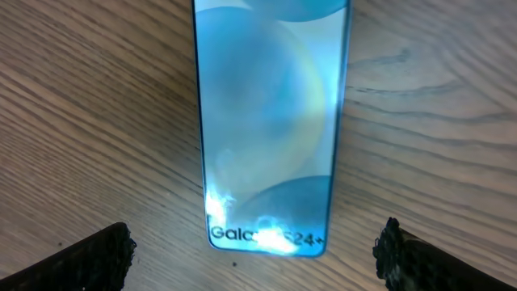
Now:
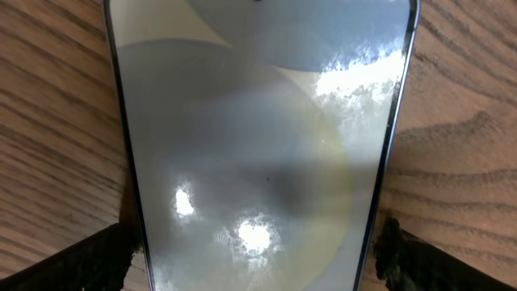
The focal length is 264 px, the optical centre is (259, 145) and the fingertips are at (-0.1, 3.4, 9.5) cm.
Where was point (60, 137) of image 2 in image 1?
[157, 70]
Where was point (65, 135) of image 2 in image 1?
[159, 68]
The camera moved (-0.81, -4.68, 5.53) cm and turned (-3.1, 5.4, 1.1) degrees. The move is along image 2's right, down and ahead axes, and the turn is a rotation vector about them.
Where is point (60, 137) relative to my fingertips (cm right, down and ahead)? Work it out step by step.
Match in image 1: (157, 70)
Lens distortion: small
With the camera's turn undone = (157, 70) rotated by (3.1, -5.4, -1.1) degrees = (123, 53)
Shift in y = 53 − 137 = -84 px
Pixels from centre = 53 − 145 = -92 px
Depth = (focal length × move down − pixels from centre × move ahead) / shift = (264 × (-4.68) − (-92) × 5.53) / (-84) = (-1235.52 − (-508.76)) / (-84) = -726.76 / (-84) = 8.7 cm
Right of the camera = (x − centre x) × depth / focal length = (60 − 259) × 8.7 / 264 = -6.6 cm
Down from the camera = (y − centre y) × depth / focal length = (137 − 145) × 8.7 / 264 = -0.3 cm
Offset = (right, down, depth) − fingertips = (-6.6, -0.3, 8.7) − (-0.1, 3.4, 9.5) = (-6.5, -3.7, -0.8) cm
Between the fingers? no
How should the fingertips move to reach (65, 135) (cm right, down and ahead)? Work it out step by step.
Match in image 1: (159, 68)
Lens distortion: small
With the camera's turn undone = (159, 68) rotated by (3.1, -5.4, -1.1) degrees = (126, 51)
Shift in y = 51 − 135 = -84 px
Pixels from centre = 51 − 145 = -94 px
Depth = (focal length × move down − pixels from centre × move ahead) / shift = (264 × (-4.68) − (-94) × 5.53) / (-84) = (-1235.52 − (-519.82)) / (-84) = -715.7 / (-84) = 8.5 cm
Right of the camera = (x − centre x) × depth / focal length = (65 − 259) × 8.5 / 264 = -6.2 cm
Down from the camera = (y − centre y) × depth / focal length = (135 − 145) × 8.5 / 264 = -0.3 cm
Offset = (right, down, depth) − fingertips = (-6.2, -0.3, 8.5) − (-0.1, 3.4, 9.5) = (-6.1, -3.7, -1.0) cm
Between the fingers? no
